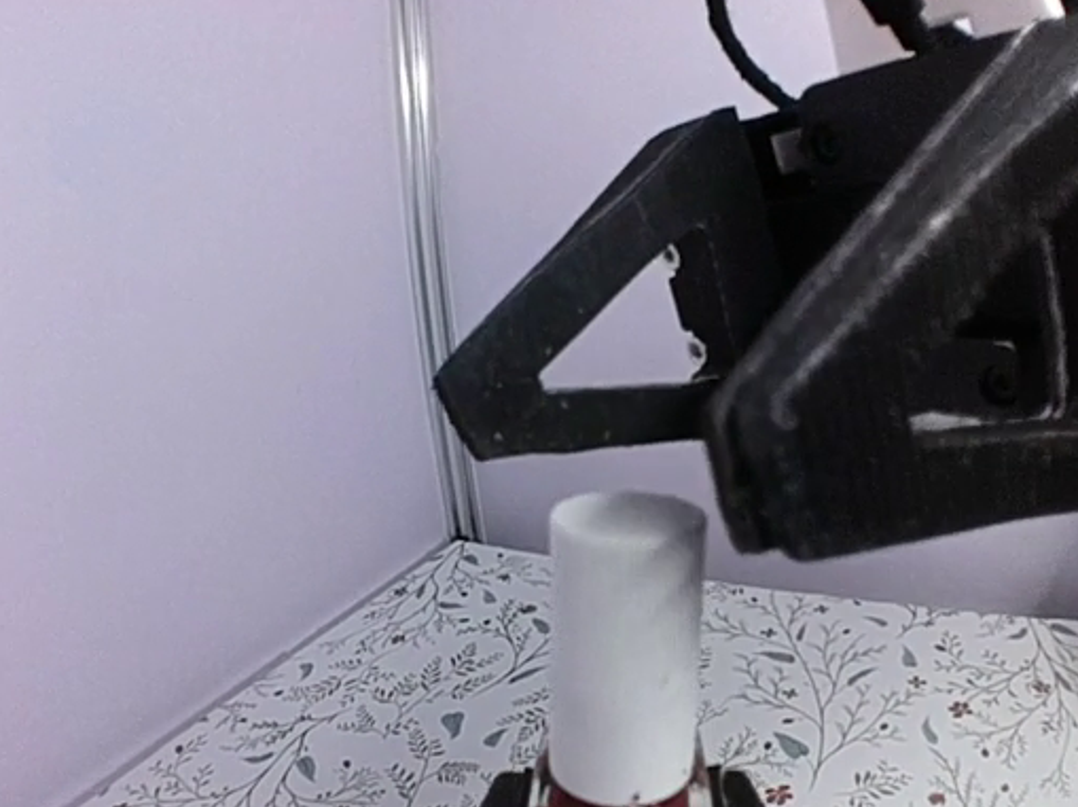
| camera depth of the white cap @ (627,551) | 6 cm |
